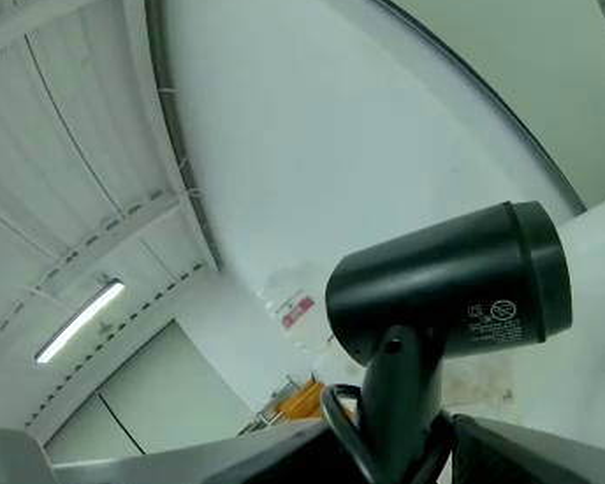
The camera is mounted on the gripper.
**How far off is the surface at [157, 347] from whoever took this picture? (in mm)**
I'd estimate 3950 millimeters.

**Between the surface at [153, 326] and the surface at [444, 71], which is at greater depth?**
I'd go with the surface at [153, 326].

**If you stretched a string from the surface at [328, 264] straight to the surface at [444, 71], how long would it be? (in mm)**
It's about 864 millimeters.

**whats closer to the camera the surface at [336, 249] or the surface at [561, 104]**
The surface at [561, 104] is nearer.

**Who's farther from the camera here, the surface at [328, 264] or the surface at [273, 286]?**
It would be the surface at [273, 286].

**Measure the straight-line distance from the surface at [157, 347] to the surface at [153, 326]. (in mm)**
My estimate is 410 millimeters.

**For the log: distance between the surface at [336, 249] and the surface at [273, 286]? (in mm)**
I get 513 millimeters.

